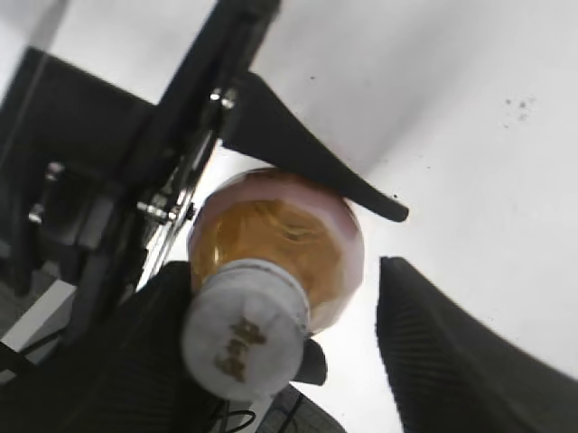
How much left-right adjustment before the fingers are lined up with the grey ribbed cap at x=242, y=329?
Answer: 0.4 inches to the left
